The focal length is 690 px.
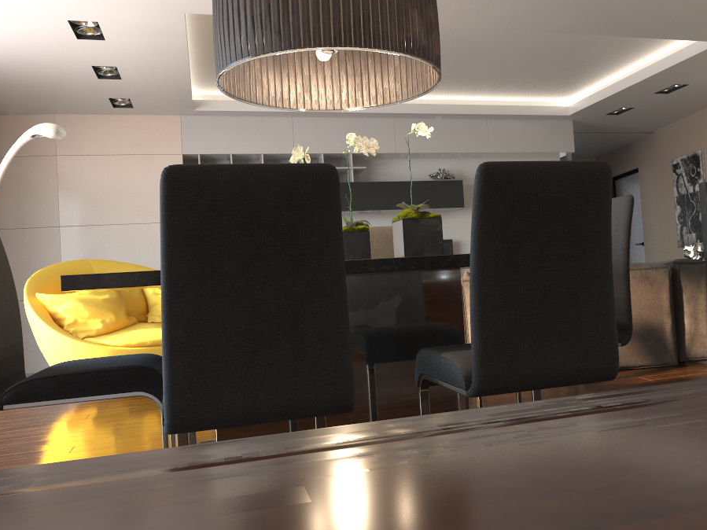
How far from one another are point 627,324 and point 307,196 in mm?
1522

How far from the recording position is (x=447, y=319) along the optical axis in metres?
2.52

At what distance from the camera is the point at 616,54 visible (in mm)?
6314

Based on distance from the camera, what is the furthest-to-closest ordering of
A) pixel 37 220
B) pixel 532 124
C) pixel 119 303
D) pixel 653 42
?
pixel 532 124 → pixel 37 220 → pixel 653 42 → pixel 119 303

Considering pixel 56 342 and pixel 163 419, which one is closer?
pixel 163 419

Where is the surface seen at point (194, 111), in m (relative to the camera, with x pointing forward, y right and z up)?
(7.18, -1.59, 1.56)

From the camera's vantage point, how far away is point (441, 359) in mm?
1869

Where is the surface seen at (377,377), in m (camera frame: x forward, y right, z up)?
(2.46, 0.08, -0.40)

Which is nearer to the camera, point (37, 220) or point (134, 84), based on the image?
point (134, 84)

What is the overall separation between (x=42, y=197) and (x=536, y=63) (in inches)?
196

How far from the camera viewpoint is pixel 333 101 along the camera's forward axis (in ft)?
9.14

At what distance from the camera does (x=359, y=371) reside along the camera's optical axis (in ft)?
8.04

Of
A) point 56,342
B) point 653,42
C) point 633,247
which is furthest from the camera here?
point 633,247

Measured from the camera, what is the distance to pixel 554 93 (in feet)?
25.1

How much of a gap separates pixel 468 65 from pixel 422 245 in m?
4.53

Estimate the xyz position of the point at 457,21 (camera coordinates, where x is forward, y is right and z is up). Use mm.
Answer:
(4860, 741, 1741)

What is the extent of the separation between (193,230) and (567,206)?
878 mm

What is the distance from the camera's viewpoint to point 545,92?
25.0 ft

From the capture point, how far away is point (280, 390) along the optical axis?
5.07 ft

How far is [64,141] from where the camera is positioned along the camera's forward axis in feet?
23.3

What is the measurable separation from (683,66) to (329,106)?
4.69 meters

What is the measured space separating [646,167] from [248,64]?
855 centimetres
